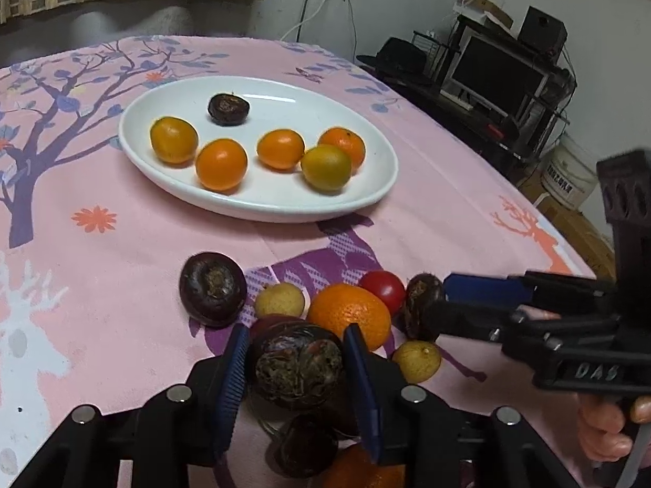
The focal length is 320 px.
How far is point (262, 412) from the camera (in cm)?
14.4
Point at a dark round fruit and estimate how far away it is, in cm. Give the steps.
Position in the image: (213, 288)
Edges: (180, 273), (243, 305)
Size in the image = √((243 − 180)² + (305 − 273)²) = 71 px
True size ≈ 3.7 cm
Distance from the camera = focal length × true size / size in the image = 320 × 3.7 / 71 = 16.7 cm
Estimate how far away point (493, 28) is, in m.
0.94
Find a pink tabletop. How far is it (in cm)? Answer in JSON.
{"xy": [37, 235], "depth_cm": 17.0}
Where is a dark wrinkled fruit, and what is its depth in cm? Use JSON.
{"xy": [297, 365], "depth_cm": 10.3}
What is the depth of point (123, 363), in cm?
14.1
